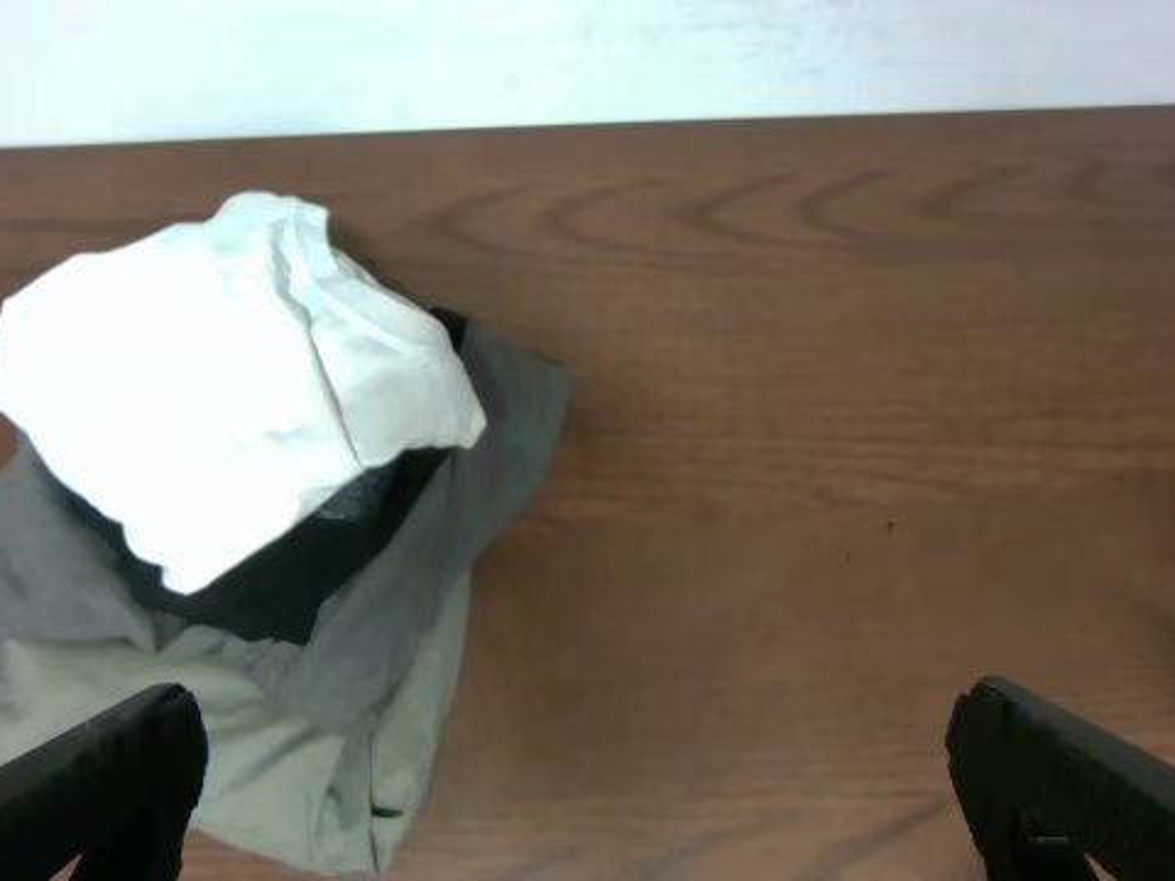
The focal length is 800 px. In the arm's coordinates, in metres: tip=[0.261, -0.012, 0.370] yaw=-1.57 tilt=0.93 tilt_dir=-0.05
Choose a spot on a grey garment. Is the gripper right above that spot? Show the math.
Grey garment: at (23, 586)
Going straight down, the gripper lands at: (529, 818)
Offset right in the picture: about -0.268 m
Offset up in the picture: about 0.104 m
Picture right, in the arm's axes = (cos(yaw), sin(yaw)) = (cos(-1.57), sin(-1.57)) = (0.001, -1.000)
Picture up, in the arm's axes = (-sin(yaw), cos(yaw)) = (1.000, 0.001)
Move = offset right * picture right + offset up * picture up = -0.268 * (0.001, -1.000) + 0.104 * (1.000, 0.001) = (0.104, 0.268) m
Target = tip + move = (0.261, -0.012) + (0.104, 0.268) = (0.365, 0.256) m
Distance to move = sqrt(0.104^2 + 0.268^2) = 0.287 m
Lined up (within 0.02 m)? 0.287 >= 0.02, so no
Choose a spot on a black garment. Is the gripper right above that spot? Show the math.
Black garment: at (263, 600)
Going straight down, the gripper lands at: (529, 818)
Offset right in the picture: about -0.133 m
Offset up in the picture: about 0.091 m
Picture right, in the arm's axes = (cos(yaw), sin(yaw)) = (cos(-1.57), sin(-1.57)) = (0.001, -1.000)
Picture up, in the arm's axes = (-sin(yaw), cos(yaw)) = (1.000, 0.001)
Move = offset right * picture right + offset up * picture up = -0.133 * (0.001, -1.000) + 0.091 * (1.000, 0.001) = (0.091, 0.133) m
Target = tip + move = (0.261, -0.012) + (0.091, 0.133) = (0.352, 0.121) m
Distance to move = sqrt(0.091^2 + 0.133^2) = 0.161 m
Lined up (within 0.02 m)? 0.161 >= 0.02, so no
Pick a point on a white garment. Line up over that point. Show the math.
White garment: at (214, 375)
Going straight down, the gripper lands at: (529, 818)
Offset right in the picture: about -0.158 m
Offset up in the picture: about 0.184 m
Picture right, in the arm's axes = (cos(yaw), sin(yaw)) = (cos(-1.57), sin(-1.57)) = (0.001, -1.000)
Picture up, in the arm's axes = (-sin(yaw), cos(yaw)) = (1.000, 0.001)
Move = offset right * picture right + offset up * picture up = -0.158 * (0.001, -1.000) + 0.184 * (1.000, 0.001) = (0.184, 0.158) m
Target = tip + move = (0.261, -0.012) + (0.184, 0.158) = (0.445, 0.146) m
Distance to move = sqrt(0.184^2 + 0.158^2) = 0.243 m
Lined up to begin with (within 0.02 m)? 0.243 >= 0.02, so no
